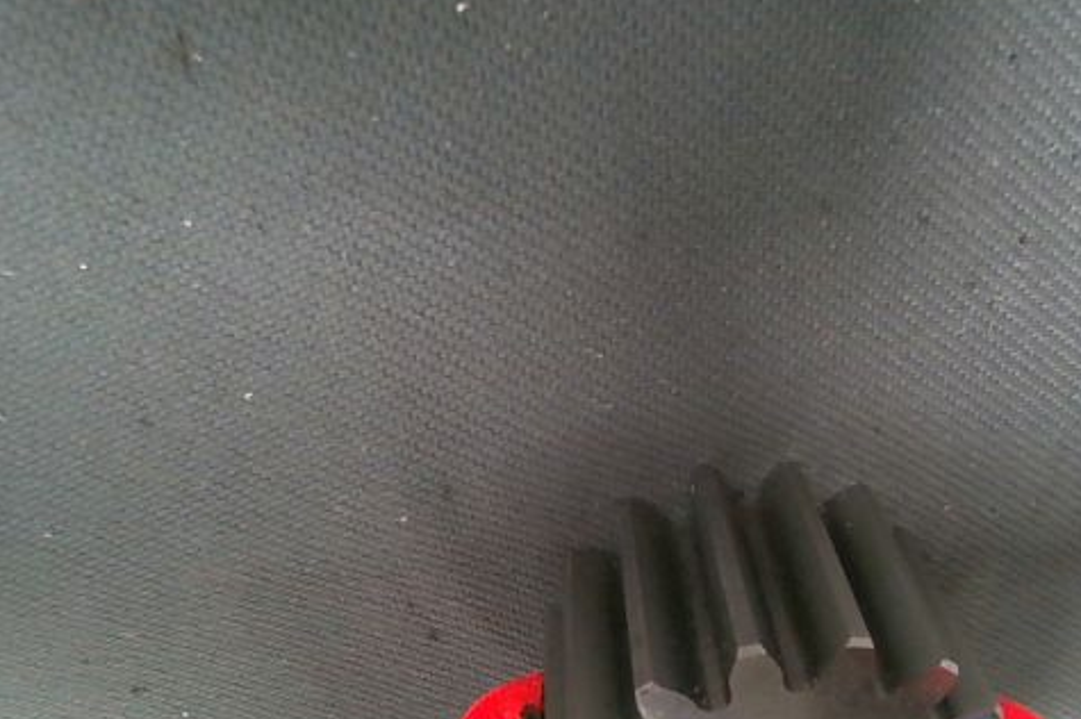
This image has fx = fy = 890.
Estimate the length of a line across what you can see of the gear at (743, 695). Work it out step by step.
Actual size ≈ 3.9 cm
Endpoints: (547, 700), (986, 689)
Size in the image = sqrt((986 - 547)^2 + (700 - 689)^2) = 439 px
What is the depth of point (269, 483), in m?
0.08
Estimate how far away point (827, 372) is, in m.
0.08
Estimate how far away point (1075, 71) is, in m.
0.07
